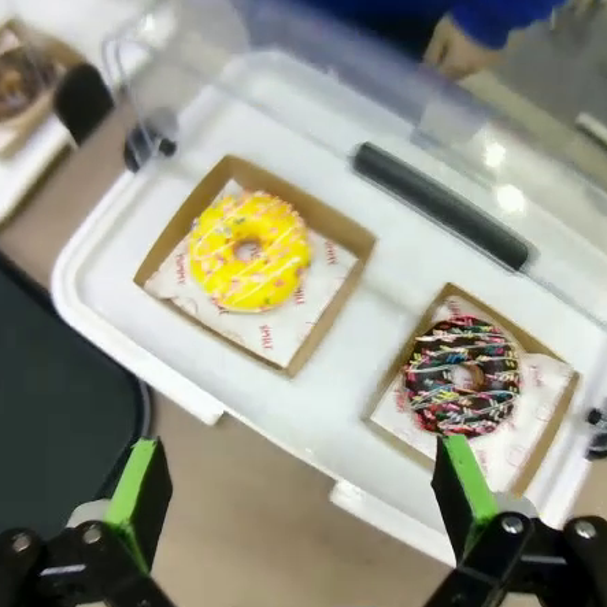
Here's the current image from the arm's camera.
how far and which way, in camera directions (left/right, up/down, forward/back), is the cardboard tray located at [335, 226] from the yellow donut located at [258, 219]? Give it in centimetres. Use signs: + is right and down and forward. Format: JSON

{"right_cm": 5.6, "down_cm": 0.2, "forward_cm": 2.4}

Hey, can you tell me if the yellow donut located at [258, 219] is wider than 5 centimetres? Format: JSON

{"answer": true}

